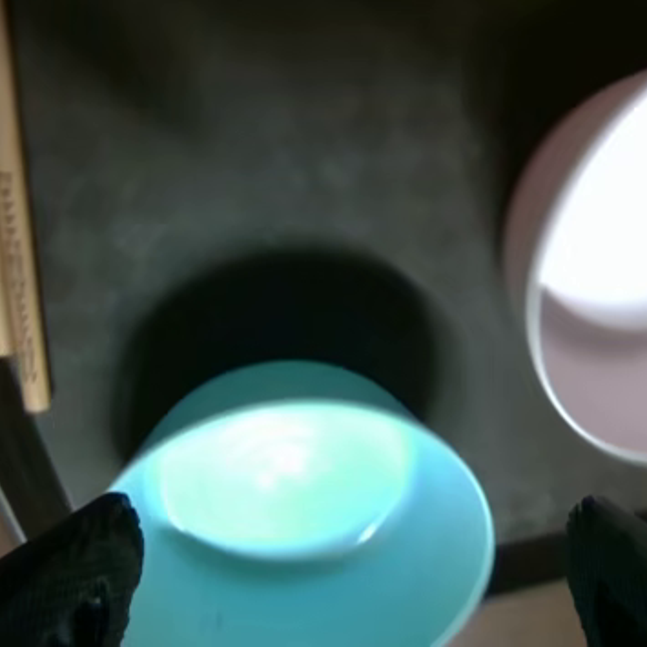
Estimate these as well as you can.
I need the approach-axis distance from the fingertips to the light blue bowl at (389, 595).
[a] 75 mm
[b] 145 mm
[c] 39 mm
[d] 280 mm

a

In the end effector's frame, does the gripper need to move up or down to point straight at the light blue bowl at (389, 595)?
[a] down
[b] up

a

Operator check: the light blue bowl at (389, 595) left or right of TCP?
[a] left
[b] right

b

